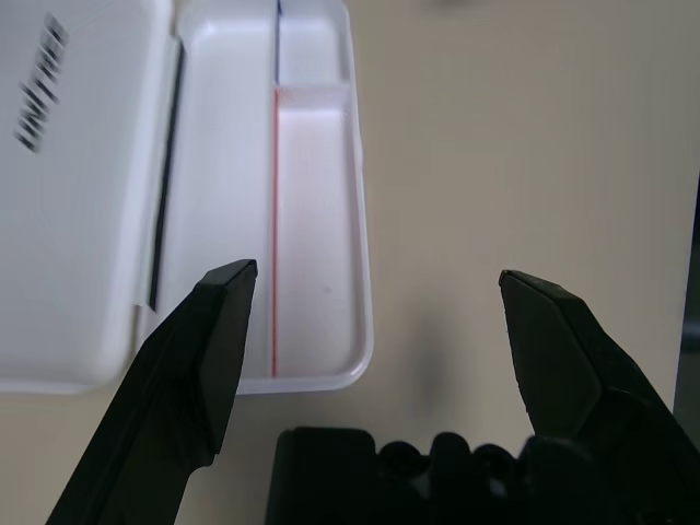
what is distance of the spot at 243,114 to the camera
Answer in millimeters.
about 202 millimeters
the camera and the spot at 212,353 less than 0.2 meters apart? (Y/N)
Y
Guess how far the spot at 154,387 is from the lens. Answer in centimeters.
about 7.3 centimeters
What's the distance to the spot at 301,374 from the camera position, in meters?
about 0.160 meters
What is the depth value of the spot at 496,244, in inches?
about 7.3 inches
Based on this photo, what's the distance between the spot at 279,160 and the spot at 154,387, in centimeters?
about 13.8 centimeters
